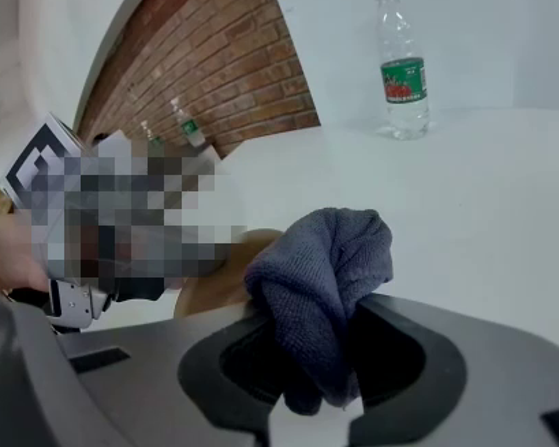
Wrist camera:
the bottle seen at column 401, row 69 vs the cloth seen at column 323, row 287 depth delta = 4.0 inches
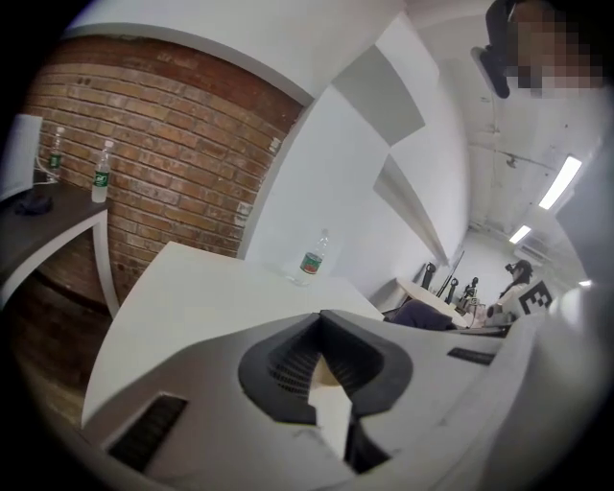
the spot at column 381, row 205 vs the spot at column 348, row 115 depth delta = 22.5 inches
